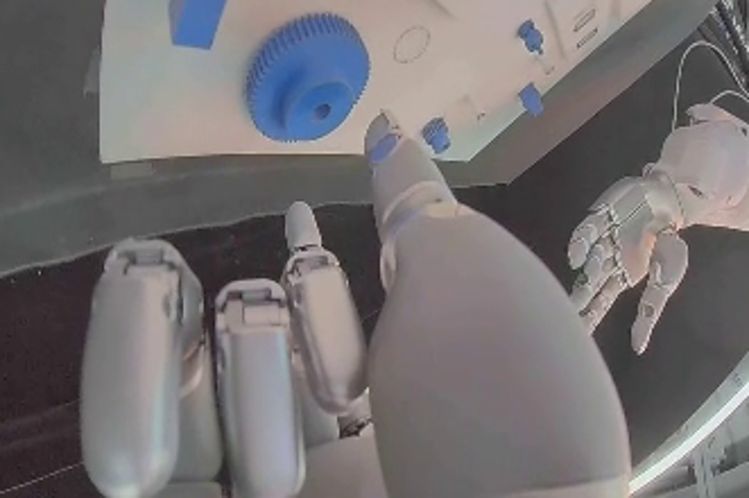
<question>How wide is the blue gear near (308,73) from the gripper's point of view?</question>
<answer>Best guess: 2.2 in.</answer>
